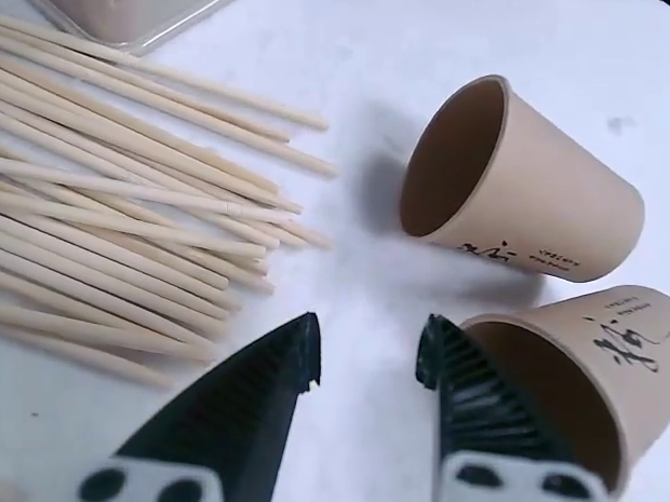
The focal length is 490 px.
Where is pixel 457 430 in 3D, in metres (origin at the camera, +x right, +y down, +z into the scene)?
(0.022, 0.033, 0.088)

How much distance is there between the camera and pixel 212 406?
96 millimetres

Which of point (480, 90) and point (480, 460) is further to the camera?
point (480, 90)

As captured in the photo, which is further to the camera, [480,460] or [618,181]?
[618,181]

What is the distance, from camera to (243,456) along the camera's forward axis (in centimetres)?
8.4

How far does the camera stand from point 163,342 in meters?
0.18

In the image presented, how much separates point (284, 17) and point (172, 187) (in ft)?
0.40

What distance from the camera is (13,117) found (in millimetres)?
194

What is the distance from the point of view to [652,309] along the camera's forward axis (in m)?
0.19

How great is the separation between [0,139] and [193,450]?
0.17 m

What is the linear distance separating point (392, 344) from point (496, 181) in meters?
0.09

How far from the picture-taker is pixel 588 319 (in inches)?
6.82

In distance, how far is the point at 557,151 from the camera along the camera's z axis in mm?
187

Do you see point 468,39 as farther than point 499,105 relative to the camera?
Yes

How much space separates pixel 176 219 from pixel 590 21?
0.33 m

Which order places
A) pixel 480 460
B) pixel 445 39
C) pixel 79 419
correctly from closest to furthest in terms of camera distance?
pixel 480 460, pixel 79 419, pixel 445 39

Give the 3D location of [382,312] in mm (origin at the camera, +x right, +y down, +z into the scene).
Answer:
(22, 28, 224)

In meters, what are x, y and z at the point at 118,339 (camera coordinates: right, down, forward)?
(-0.079, 0.032, 0.181)

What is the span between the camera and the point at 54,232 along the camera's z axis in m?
0.18

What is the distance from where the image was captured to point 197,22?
9.52 inches

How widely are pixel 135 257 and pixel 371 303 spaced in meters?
0.10

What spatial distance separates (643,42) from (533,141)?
0.889 ft

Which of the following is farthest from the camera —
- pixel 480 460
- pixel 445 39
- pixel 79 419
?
pixel 445 39
